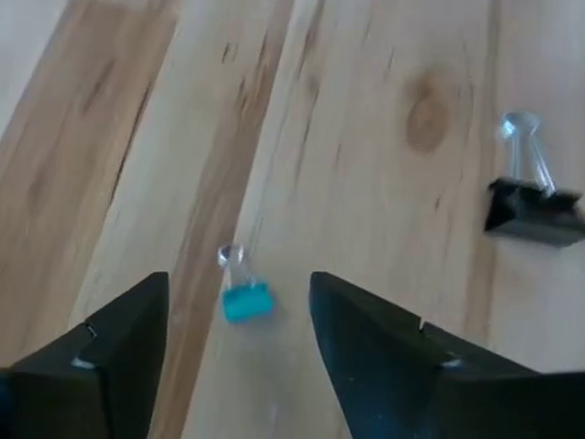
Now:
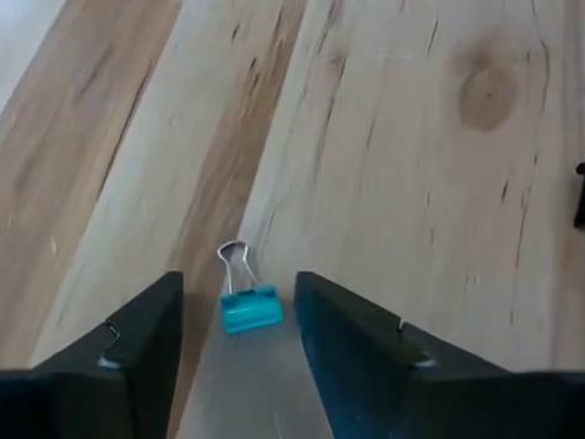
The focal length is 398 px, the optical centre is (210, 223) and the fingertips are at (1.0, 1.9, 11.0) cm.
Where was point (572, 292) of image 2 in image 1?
[479, 282]
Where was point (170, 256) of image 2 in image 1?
[177, 258]
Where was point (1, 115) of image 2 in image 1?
[9, 123]
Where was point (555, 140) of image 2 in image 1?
[474, 163]
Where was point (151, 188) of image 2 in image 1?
[157, 197]
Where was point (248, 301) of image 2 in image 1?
[245, 296]
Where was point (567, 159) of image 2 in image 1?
[481, 179]
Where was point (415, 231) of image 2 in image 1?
[372, 235]
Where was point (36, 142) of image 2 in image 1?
[46, 151]
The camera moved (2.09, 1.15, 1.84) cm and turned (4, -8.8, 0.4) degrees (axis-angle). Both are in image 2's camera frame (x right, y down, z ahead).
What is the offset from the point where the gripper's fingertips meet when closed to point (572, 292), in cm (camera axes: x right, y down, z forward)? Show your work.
In image 1: (479, 282)
Lens distortion: small
Without the rotation = (479, 282) rotated by (-4, 8.8, -0.4) degrees = (585, 318)
Shift in y = 318 - 292 = 26 px
Pixels from centre = 318 - 223 = 95 px
Depth = (focal length * move down - pixels from centre * move ahead) / shift = (398 * 1.15 - 95 * 1.84) / 26 = (457.7 - 174.8) / 26 = 282.9 / 26 = 10.9 cm
Right of the camera ~ 10.1 cm
Down from the camera ~ 1.9 cm
Offset = (right, down, depth) - fingertips = (10.1, 1.9, 10.9) - (1.0, 1.9, 11.0) = (9.1, 0.0, -0.1) cm
If I closed now, would that point be between the fingertips? no
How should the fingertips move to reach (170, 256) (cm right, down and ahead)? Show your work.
In image 1: (177, 258)
Lens distortion: small
Without the rotation = (177, 258) rotated by (-4, 8.8, -0.4) degrees = (239, 286)
Shift in x = 239 - 170 = 69 px
Pixels from centre = 239 - 210 = 29 px
Depth = (focal length * move right - pixels from centre * move ahead) / shift = (398 * 2.09 - 29 * 1.84) / 69 = (831.82 - 53.36) / 69 = 778.46 / 69 = 11.3 cm
Right of the camera = (x - centre x) * depth / focal length = (170 - 210) * 11.3 / 398 = -1.1 cm
Down from the camera = (y - centre y) * depth / focal length = (256 - 223) * 11.3 / 398 = 0.9 cm
Offset = (right, down, depth) - fingertips = (-1.1, 0.9, 11.3) - (1.0, 1.9, 11.0) = (-2.1, -1.0, 0.3) cm
If I closed now, would that point be between the fingertips? maybe
